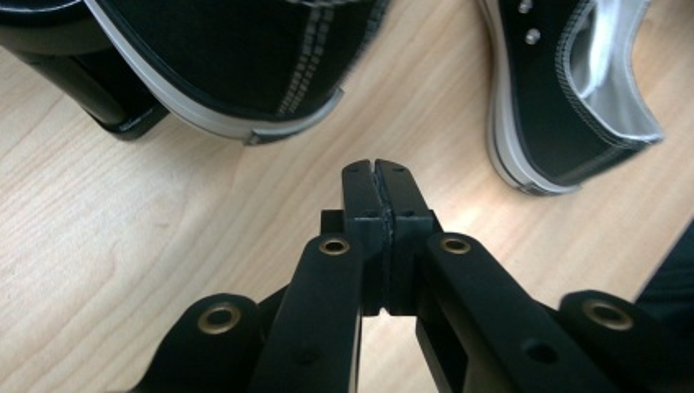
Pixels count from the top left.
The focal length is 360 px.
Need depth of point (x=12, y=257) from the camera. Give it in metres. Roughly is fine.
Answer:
0.19
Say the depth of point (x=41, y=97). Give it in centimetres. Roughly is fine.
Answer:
21
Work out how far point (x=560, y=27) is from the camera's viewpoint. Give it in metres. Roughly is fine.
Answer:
0.19
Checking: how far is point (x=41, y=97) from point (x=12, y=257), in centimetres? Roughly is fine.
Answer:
9
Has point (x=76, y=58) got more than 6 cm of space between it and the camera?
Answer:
Yes.
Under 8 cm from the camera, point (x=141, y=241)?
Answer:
No.
